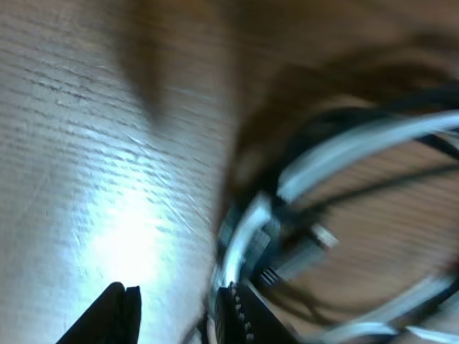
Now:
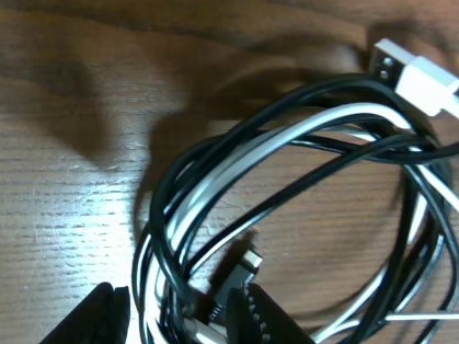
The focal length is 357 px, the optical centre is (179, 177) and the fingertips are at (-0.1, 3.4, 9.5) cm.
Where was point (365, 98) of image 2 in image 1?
out of view
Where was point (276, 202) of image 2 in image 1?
[367, 191]
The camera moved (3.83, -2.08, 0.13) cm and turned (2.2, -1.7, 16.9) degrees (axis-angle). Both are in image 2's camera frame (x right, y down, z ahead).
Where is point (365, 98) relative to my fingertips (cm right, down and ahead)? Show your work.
Match in image 1: out of view, so can't triangulate
Depth by eye ≈ 11.4 cm
Right of the camera = (x - centre x) · depth / focal length = (365 - 179) · 11.4 / 357 = 5.9 cm
Down from the camera = (y - centre y) · depth / focal length = (98 - 177) · 11.4 / 357 = -2.5 cm
Offset = (right, down, depth) - fingertips = (5.9, -2.5, 11.4) - (-0.1, 3.4, 9.5) = (6.0, -5.9, 1.9) cm
Between the fingers? no
